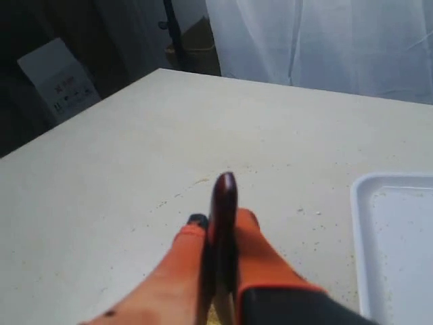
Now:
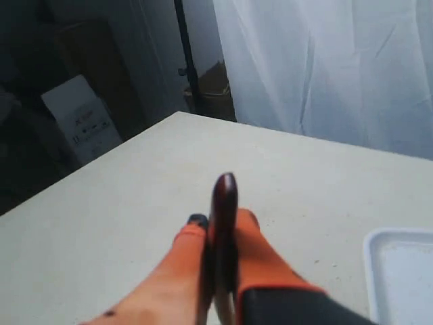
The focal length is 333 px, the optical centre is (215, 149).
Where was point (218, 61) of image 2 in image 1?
[202, 17]
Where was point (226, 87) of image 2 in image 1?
[211, 42]
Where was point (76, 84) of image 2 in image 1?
[54, 47]
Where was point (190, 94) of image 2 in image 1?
[172, 51]
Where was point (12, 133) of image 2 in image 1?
out of view
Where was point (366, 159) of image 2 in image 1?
[356, 106]
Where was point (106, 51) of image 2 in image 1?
[86, 12]
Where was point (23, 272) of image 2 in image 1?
out of view
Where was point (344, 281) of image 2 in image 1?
[329, 228]
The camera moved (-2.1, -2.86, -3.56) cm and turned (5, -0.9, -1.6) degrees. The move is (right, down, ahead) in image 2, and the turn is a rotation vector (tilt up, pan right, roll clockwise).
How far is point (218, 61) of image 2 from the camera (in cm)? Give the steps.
Match in image 1: (202, 17)
Lens distortion: small
Without the rotation = (202, 17) rotated by (-5, 0.9, 1.6) degrees = (211, 49)
Disparity in y = 49 - 61 = -12 px
Pixels from centre = 49 - 149 = -100 px
Depth = (focal length * move down - pixels from centre * move ahead) / disparity = (333 * (-2.86) - (-100) * (-3.56)) / (-12) = (-952.38 - 356) / (-12) = -1308.38 / (-12) = 109.0 cm
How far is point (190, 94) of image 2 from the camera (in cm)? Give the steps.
Match in image 1: (172, 51)
Lens distortion: small
Without the rotation = (172, 51) rotated by (-5, 0.9, 1.6) degrees = (180, 81)
Disparity in y = 81 - 94 = -13 px
Pixels from centre = 81 - 149 = -68 px
Depth = (focal length * move down - pixels from centre * move ahead) / disparity = (333 * (-2.86) - (-68) * (-3.56)) / (-13) = (-952.38 - 242.08) / (-13) = -1194.46 / (-13) = 91.9 cm
